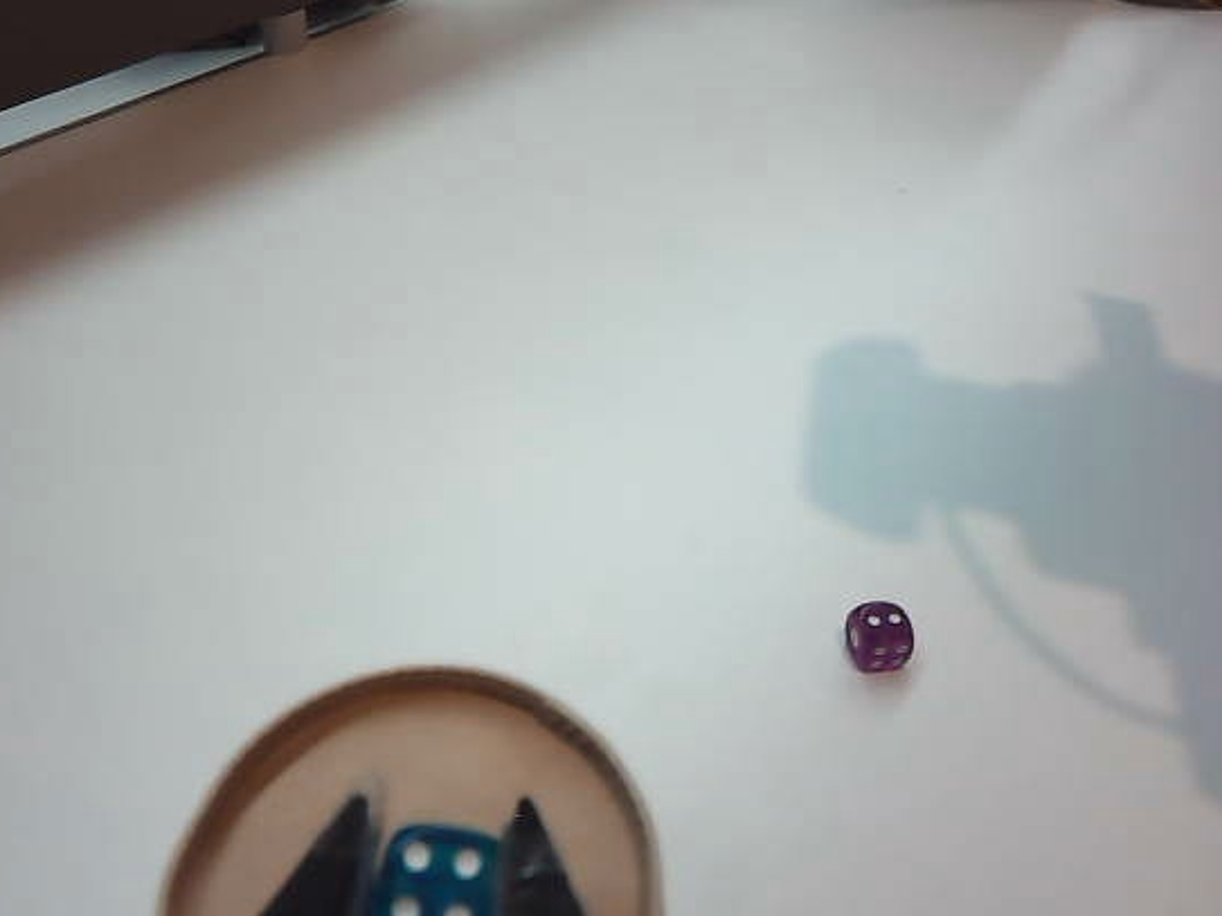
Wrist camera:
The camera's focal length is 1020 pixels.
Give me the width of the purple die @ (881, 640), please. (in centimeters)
~1.5 centimeters
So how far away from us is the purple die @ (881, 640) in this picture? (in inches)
~9.1 inches
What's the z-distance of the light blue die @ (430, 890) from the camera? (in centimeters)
~9.6 centimeters
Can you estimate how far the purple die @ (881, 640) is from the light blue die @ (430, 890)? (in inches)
~6.4 inches
